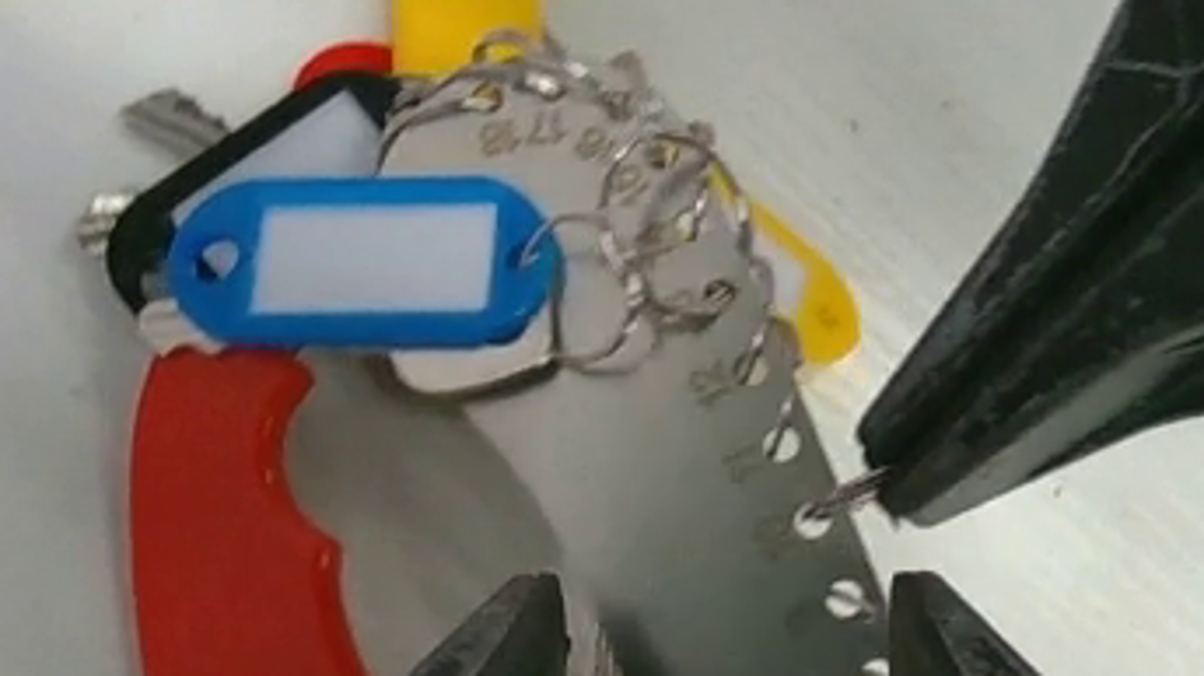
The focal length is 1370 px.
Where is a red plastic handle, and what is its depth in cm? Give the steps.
Pixel: (250, 656)
Edge pixels: (135, 589), (337, 548)
Size in the image = √((337 − 135)² + (589 − 548)²) = 206 px
Actual size ≈ 2.5 cm
Depth = focal length × actual size ÷ size in the image = 1370 × 2.5 ÷ 206 = 16.6 cm
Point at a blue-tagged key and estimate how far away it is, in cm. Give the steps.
Pixel: (327, 260)
Edge pixels: (169, 262), (558, 262)
Size in the image = 558 − 169 = 389 px
Actual size ≈ 4.9 cm
Depth = focal length × actual size ÷ size in the image = 1370 × 4.9 ÷ 389 = 17.3 cm
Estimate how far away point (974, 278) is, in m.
0.128
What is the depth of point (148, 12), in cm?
19.3
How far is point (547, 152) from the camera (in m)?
0.173
